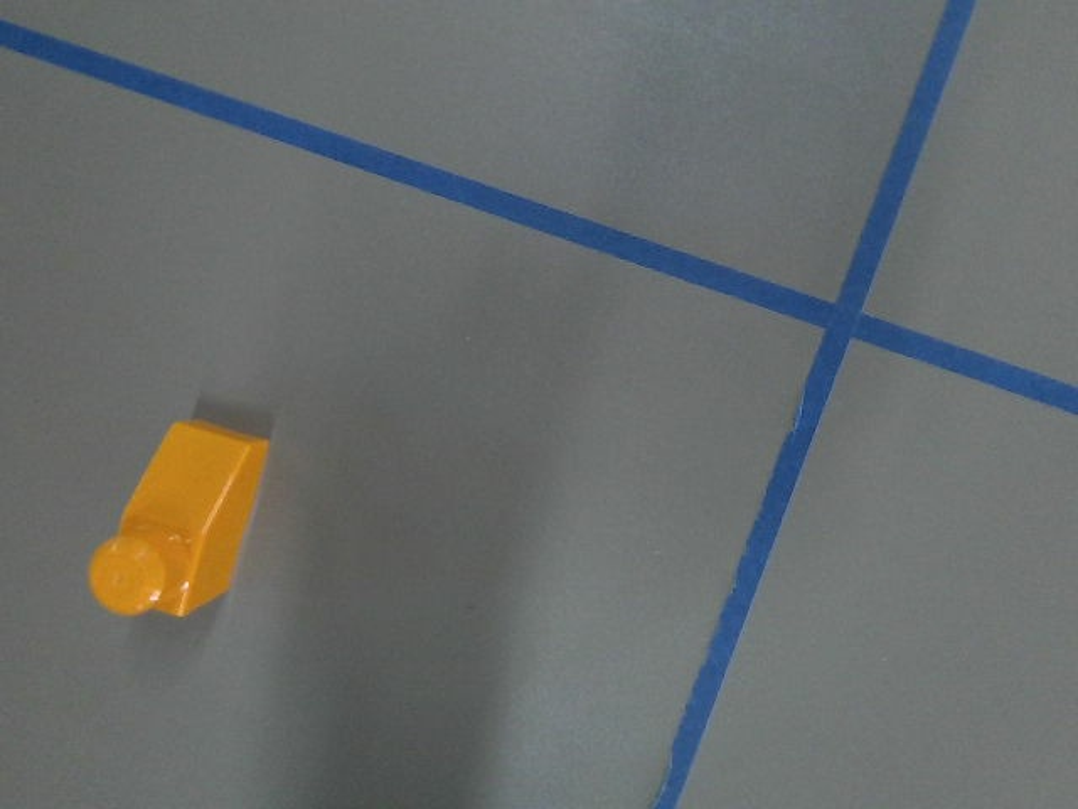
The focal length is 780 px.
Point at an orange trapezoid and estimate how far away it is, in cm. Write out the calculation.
Location: (177, 523)
Edge pixels: (150, 610), (205, 424)
Span in the image = sqrt((205 - 150)^2 + (610 - 424)^2) = 194 px
Actual span: about 6.8 cm
Depth = focal length * actual span / span in the image = 780 * 6.8 / 194 = 27.3 cm
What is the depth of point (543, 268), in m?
0.301
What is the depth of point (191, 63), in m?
0.303
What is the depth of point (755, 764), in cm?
30.4
